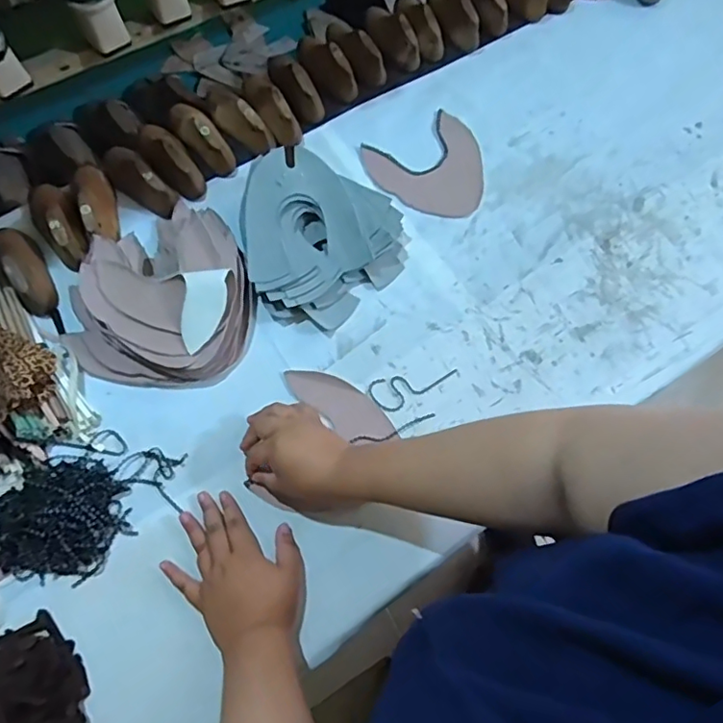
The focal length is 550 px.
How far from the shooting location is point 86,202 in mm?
702

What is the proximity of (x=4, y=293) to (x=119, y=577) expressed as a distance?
1.223 feet

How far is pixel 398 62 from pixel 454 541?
700 mm

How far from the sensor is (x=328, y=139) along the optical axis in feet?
2.650

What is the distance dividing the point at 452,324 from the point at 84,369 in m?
0.458

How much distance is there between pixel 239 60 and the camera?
1.042 metres

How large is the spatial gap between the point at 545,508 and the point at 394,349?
308 mm

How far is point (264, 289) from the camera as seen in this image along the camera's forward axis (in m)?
0.680

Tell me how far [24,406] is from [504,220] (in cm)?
63.4

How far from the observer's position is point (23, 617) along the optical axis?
0.569 meters

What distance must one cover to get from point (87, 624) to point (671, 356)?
73.5cm

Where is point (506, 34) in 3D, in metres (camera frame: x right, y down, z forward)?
(0.229, -0.519, 0.878)

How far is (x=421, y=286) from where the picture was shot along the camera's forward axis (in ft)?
2.394

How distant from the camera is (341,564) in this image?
596mm

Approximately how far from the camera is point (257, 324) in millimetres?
702

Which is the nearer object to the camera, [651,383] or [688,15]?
[651,383]

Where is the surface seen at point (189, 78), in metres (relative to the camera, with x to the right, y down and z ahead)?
(-0.311, -0.514, 1.006)

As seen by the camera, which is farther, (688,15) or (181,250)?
(688,15)

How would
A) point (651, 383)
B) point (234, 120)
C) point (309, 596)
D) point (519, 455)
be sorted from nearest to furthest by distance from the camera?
point (519, 455) < point (309, 596) < point (651, 383) < point (234, 120)

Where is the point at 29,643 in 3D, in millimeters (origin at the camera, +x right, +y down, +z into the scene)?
(-332, 282, 554)

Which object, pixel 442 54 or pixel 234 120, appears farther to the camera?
pixel 442 54

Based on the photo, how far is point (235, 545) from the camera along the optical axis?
0.576 metres

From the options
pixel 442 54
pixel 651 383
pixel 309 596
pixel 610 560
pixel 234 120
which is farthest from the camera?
pixel 442 54
